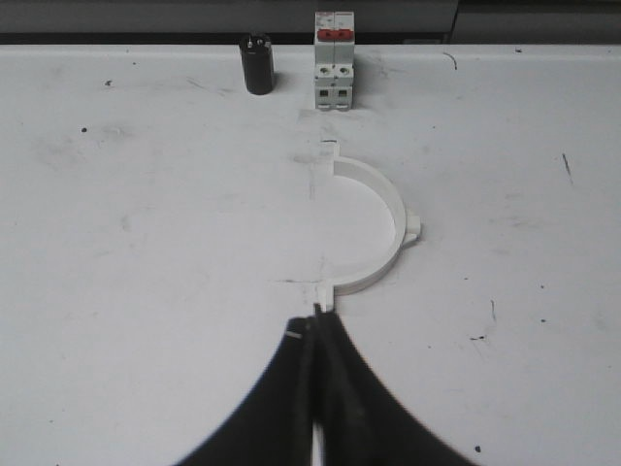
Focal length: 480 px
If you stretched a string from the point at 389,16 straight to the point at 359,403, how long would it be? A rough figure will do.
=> They're about 49 centimetres apart.
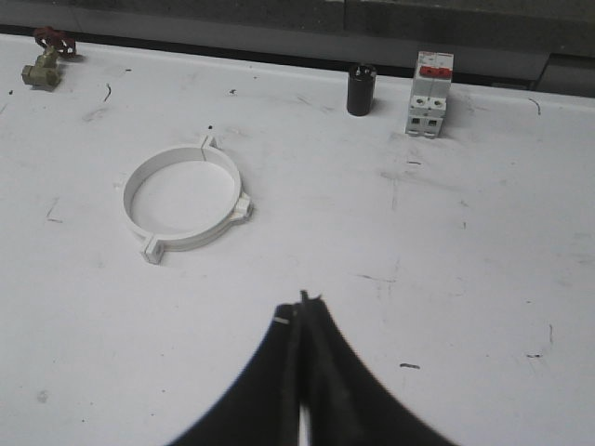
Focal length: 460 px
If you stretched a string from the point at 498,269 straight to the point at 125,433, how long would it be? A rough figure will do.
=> They're about 33 centimetres apart.
